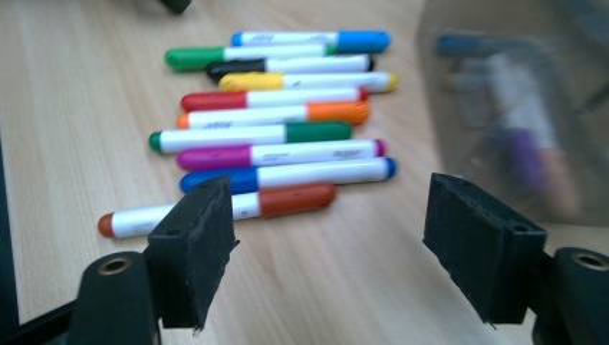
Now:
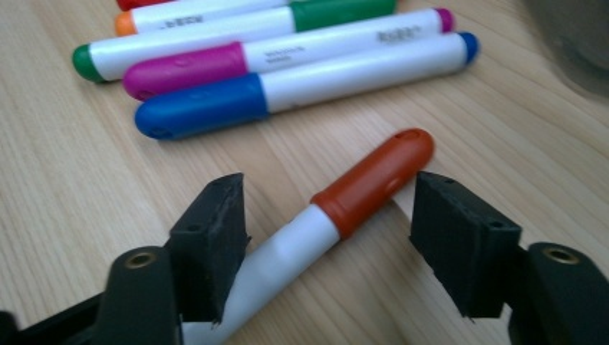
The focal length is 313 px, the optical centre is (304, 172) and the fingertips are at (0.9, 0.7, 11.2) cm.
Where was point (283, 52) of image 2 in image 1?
[275, 155]
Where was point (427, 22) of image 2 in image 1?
[367, 148]
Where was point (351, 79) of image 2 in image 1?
[313, 178]
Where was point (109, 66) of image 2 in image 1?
[170, 148]
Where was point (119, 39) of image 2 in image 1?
[179, 131]
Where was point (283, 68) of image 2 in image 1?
[273, 165]
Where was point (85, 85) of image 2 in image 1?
[151, 153]
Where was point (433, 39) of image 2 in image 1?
[368, 159]
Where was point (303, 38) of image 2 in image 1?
[289, 147]
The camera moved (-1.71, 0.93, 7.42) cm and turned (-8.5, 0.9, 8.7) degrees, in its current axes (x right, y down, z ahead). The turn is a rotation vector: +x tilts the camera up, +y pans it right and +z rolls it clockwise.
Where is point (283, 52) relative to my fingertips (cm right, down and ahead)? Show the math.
Same point in image 1: (275, 155)
Lens distortion: small
Without the rotation = (275, 155) rotated by (8.5, -0.9, -8.7) degrees = (264, 113)
Shift in y = 113 - 52 = 61 px
Pixels from centre = 113 - 172 = -59 px
Depth = (focal length * move down - pixels from centre * move ahead) / shift = (313 * 0.93 - (-59) * 7.42) / 61 = (291.09 - (-437.78)) / 61 = 728.87 / 61 = 11.9 cm
Right of the camera = (x - centre x) * depth / focal length = (283 - 304) * 11.9 / 313 = -0.8 cm
Down from the camera = (y - centre y) * depth / focal length = (52 - 172) * 11.9 / 313 = -4.6 cm
From the fingertips = (right, down, depth) - fingertips = (-0.8, -4.6, 11.9) - (0.9, 0.7, 11.2) = (-1.7, -5.3, 0.7) cm
Would closing now pinch that exact spot? no
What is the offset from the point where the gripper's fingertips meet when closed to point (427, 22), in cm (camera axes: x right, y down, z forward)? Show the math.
Same point in image 1: (367, 148)
Lens distortion: small
Without the rotation = (367, 148) rotated by (8.5, -0.9, -8.7) degrees = (355, 92)
Shift in x = 355 - 427 = -72 px
Pixels from centre = 355 - 304 = 51 px
Depth = (focal length * move right - pixels from centre * move ahead) / shift = (313 * (-1.71) - 51 * 7.42) / (-72) = (-535.23 - 378.42) / (-72) = -913.65 / (-72) = 12.7 cm
Right of the camera = (x - centre x) * depth / focal length = (427 - 304) * 12.7 / 313 = 5.0 cm
Down from the camera = (y - centre y) * depth / focal length = (22 - 172) * 12.7 / 313 = -6.1 cm
From the fingertips = (right, down, depth) - fingertips = (5.0, -6.1, 12.7) - (0.9, 0.7, 11.2) = (4.1, -6.8, 1.5) cm
Would closing now pinch that exact spot? no
